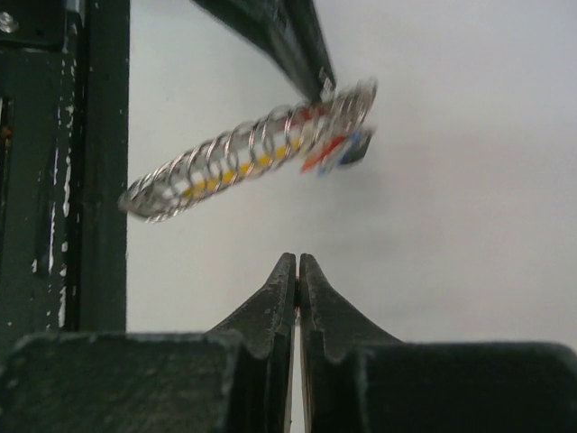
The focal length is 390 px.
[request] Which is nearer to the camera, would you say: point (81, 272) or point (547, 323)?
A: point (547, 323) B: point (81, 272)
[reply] B
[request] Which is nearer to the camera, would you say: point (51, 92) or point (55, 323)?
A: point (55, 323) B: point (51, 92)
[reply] A
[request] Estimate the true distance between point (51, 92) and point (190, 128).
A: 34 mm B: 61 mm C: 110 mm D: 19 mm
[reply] C
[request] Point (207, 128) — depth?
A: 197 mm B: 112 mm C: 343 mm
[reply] C
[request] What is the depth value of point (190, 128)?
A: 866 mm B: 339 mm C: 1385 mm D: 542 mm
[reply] B
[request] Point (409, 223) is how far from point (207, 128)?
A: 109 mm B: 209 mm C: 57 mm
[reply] B
